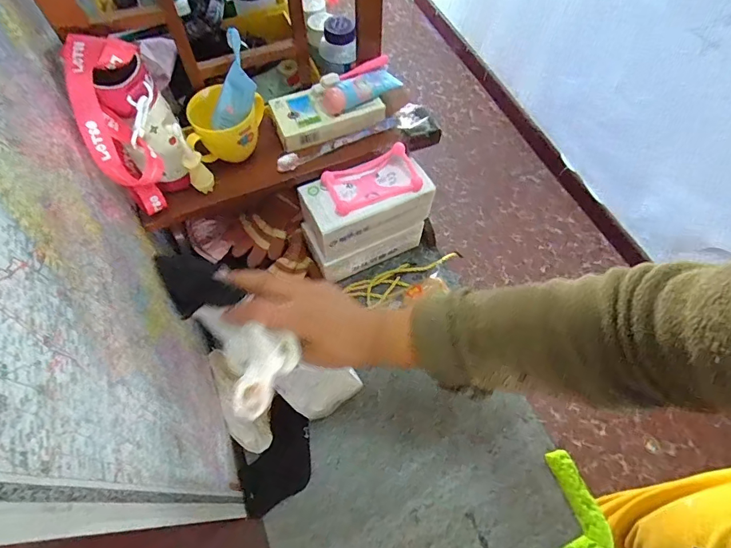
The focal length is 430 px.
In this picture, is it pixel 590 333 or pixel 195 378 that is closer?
pixel 590 333

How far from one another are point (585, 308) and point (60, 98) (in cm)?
52.0

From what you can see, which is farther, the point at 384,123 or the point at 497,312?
the point at 384,123

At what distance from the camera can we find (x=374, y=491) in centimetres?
58.0

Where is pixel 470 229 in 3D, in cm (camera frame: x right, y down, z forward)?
(37.4, -15.8, 153.7)

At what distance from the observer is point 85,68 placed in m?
0.432

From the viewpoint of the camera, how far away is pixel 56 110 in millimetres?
411

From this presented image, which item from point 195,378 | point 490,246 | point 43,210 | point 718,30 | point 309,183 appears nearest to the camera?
point 43,210

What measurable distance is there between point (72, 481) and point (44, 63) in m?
0.402

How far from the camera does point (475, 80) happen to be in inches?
78.33

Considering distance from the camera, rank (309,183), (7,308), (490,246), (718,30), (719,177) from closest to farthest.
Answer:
(7,308), (309,183), (718,30), (719,177), (490,246)

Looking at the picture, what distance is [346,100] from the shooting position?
598mm

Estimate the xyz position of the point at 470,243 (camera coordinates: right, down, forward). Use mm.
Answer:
(366, -105, 1503)

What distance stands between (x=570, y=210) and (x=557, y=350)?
1420 mm

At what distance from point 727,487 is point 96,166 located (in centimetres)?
88.3

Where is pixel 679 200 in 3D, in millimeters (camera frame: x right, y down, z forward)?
(938, -219, 1287)

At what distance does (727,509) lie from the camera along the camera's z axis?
0.557m

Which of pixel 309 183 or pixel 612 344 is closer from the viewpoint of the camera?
pixel 612 344

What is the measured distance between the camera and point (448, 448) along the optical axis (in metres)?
0.606

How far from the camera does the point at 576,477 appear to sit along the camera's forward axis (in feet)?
1.906

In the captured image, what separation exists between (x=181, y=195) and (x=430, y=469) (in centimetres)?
50.4

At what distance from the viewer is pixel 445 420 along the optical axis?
62.3cm

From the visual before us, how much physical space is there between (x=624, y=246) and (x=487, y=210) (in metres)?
0.463
